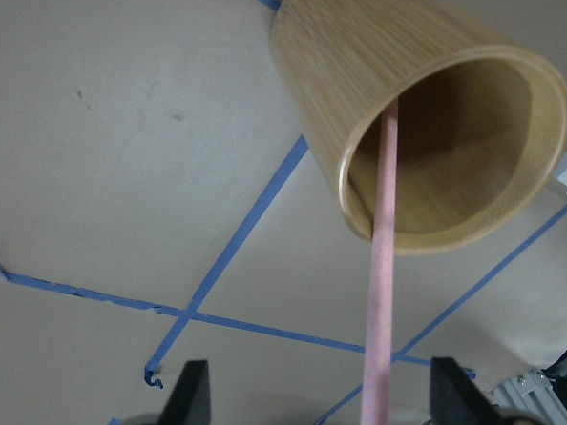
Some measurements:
more distant: pixel x=480, y=298 or the pink chopstick at x=385, y=273: Pixel x=480, y=298.
pixel x=253, y=3 depth: 224 mm.
estimated 3D distance, the pink chopstick at x=385, y=273 to pixel x=97, y=388: 374 mm.
farther from camera (pixel x=512, y=113 vs pixel x=92, y=374): Pixel x=92, y=374.
pixel x=469, y=271 depth value: 409 mm.
pixel x=420, y=278 distance from viewpoint: 402 mm.
depth to pixel x=97, y=388: 415 mm.
